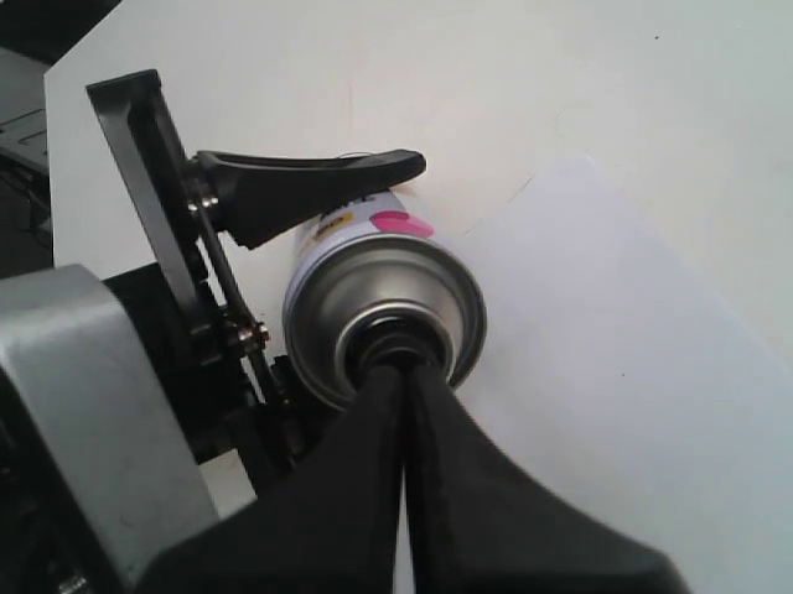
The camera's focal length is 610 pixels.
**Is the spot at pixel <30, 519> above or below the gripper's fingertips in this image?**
Below.

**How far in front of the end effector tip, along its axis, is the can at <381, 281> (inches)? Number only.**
2.3

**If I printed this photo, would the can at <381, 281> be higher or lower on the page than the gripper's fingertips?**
Higher.

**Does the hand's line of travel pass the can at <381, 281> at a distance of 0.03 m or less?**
Yes.

